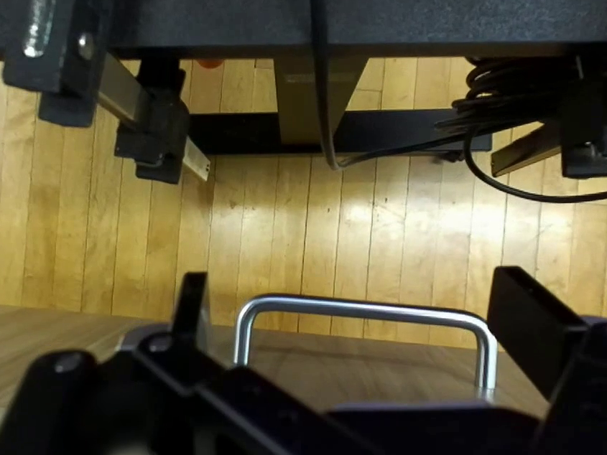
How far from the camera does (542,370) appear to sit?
0.458ft

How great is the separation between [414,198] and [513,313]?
2.567 ft

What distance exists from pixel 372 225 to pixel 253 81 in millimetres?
318

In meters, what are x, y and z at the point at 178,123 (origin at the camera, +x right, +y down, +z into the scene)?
(-0.063, -0.052, 0.260)

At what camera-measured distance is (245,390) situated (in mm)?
93

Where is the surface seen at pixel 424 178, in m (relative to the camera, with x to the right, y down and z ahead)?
(0.202, -0.083, 0.923)

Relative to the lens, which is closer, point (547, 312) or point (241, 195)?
point (547, 312)

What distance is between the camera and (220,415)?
0.09 m

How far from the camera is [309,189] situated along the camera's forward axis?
2.995ft

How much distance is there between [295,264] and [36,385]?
2.670 feet

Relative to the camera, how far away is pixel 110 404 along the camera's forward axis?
10.8 centimetres

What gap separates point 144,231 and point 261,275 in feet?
0.71

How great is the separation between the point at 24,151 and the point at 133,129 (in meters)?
0.78

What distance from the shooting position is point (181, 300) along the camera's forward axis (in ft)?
0.45

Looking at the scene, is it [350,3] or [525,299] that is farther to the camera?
[350,3]

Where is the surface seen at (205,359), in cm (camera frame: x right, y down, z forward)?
(-2.0, 2.8, 10.8)

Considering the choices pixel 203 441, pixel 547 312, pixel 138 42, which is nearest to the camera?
pixel 203 441

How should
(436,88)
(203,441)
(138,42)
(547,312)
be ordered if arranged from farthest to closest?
1. (436,88)
2. (138,42)
3. (547,312)
4. (203,441)

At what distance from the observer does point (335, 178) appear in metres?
0.92

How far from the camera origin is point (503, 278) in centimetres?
16.1

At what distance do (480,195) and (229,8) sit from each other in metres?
0.80

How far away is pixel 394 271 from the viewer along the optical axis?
918mm

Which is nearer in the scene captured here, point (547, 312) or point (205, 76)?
point (547, 312)
